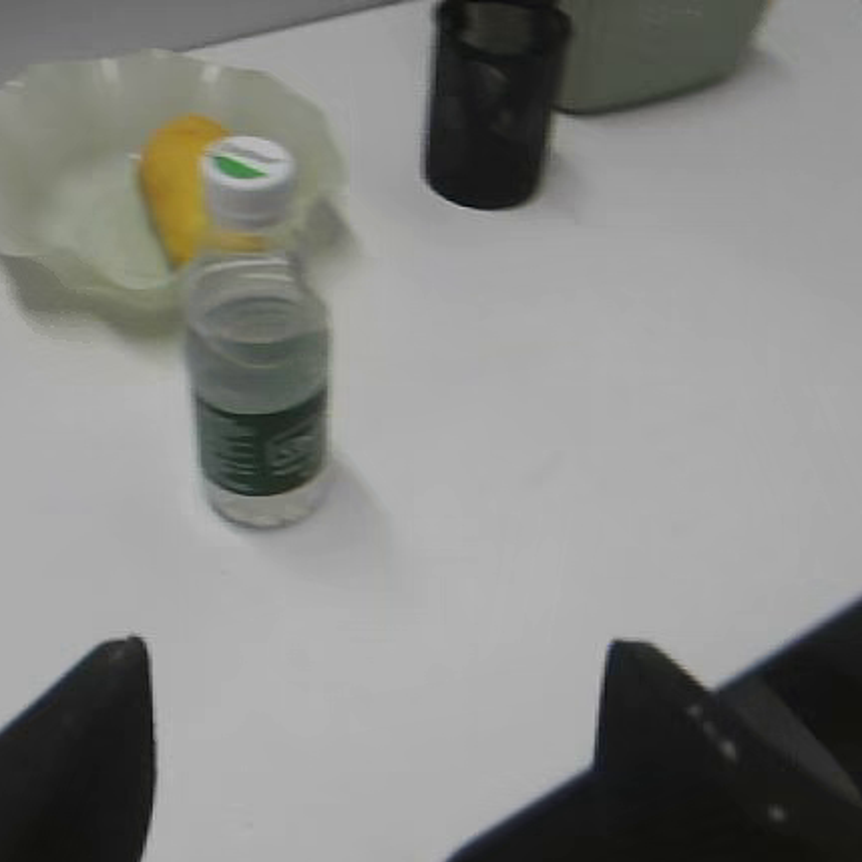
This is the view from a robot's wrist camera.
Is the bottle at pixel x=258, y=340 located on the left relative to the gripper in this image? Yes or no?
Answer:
yes
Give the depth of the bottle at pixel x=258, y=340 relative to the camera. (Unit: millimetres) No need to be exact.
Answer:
358 millimeters
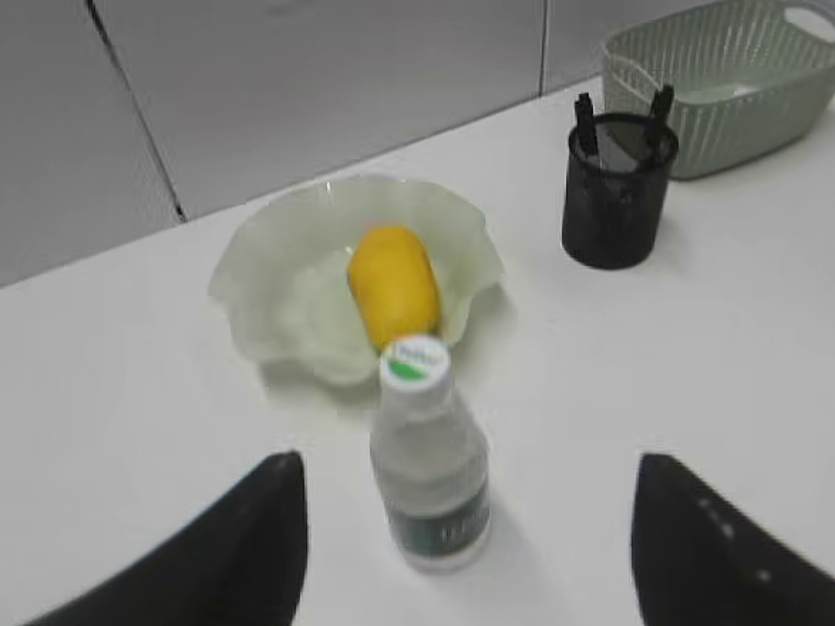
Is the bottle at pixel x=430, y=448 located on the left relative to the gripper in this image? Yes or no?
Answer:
yes
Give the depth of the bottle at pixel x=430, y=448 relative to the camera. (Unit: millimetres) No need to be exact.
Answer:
321 millimeters
